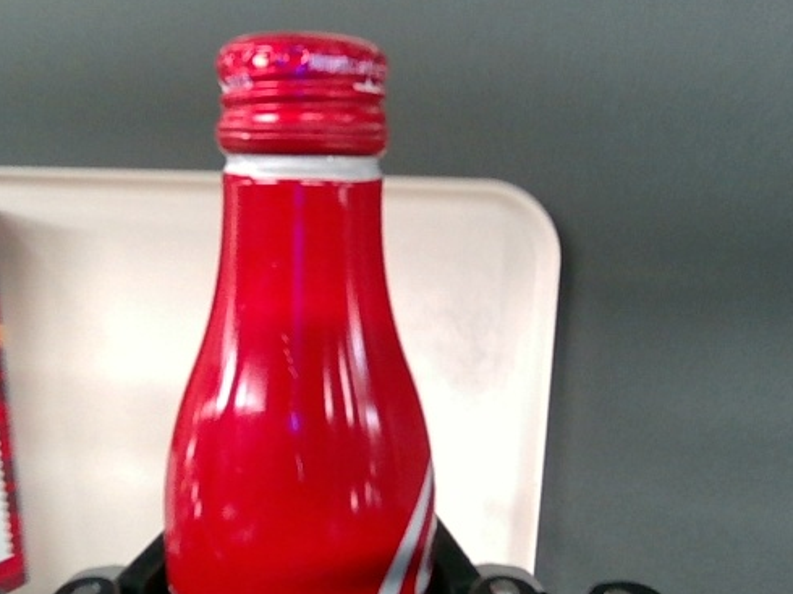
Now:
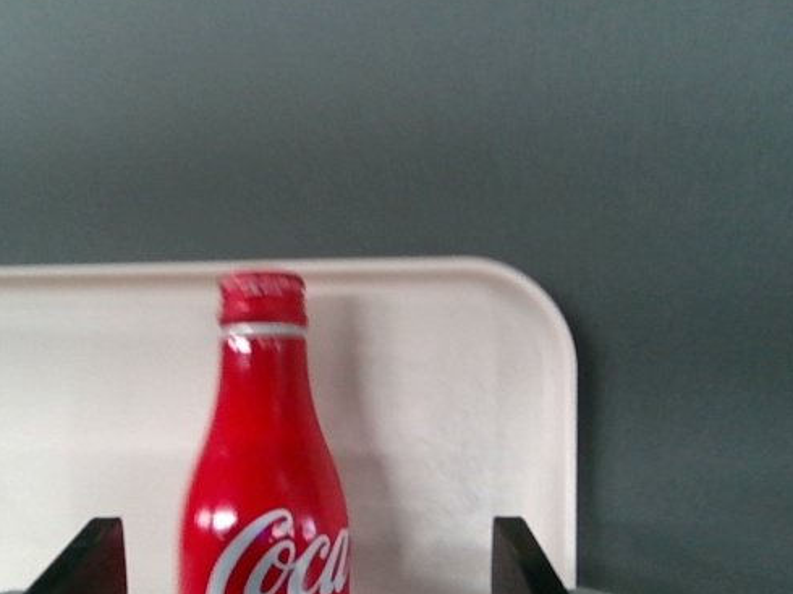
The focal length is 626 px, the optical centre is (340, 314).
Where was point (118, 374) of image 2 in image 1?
[210, 259]
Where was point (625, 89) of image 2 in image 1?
[624, 54]
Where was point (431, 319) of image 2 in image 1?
[461, 226]
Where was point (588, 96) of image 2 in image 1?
[595, 57]
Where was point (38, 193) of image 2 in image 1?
[138, 108]
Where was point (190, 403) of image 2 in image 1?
hidden
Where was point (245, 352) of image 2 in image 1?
moved
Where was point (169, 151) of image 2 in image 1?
hidden
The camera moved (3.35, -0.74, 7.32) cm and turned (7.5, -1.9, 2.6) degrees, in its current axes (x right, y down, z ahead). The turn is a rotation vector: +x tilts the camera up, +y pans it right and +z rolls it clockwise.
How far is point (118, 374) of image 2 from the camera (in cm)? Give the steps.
Match in image 1: (210, 259)
Lens distortion: small
Corrected for the turn = (210, 259) rotated by (-7.5, 1.9, -2.6) degrees = (231, 347)
Disparity in x = 231 - 118 = 113 px
Pixels from centre = 231 - 340 = -109 px
Depth = (focal length · move right - pixels from centre · move ahead) / disparity = (626 · 3.35 - (-109) · 7.32) / 113 = (2097.1 - (-797.88)) / 113 = 2894.98 / 113 = 25.6 cm
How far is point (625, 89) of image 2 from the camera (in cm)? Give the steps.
Match in image 1: (624, 54)
Lens distortion: small
Corrected for the turn = (624, 54) rotated by (-7.5, 1.9, -2.6) degrees = (626, 130)
Disparity in y = 130 - 89 = 41 px
Pixels from centre = 130 - 314 = -184 px
Depth = (focal length · move down - pixels from centre · move ahead) / disparity = (626 · (-0.74) - (-184) · 7.32) / 41 = (-463.24 - (-1346.88)) / 41 = 883.64 / 41 = 21.6 cm
